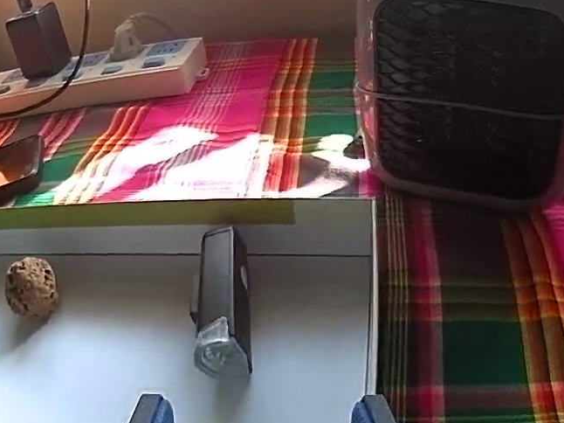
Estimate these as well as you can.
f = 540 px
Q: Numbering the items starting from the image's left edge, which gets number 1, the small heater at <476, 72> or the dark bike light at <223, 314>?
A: the dark bike light
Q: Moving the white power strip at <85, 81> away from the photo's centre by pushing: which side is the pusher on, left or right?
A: right
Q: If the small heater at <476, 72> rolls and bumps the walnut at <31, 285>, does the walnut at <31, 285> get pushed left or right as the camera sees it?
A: left
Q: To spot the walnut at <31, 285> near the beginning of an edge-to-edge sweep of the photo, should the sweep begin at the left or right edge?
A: left
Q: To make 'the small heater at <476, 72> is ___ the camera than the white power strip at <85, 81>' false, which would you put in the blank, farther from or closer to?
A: farther from
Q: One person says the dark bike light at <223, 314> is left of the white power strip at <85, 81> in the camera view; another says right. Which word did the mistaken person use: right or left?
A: left
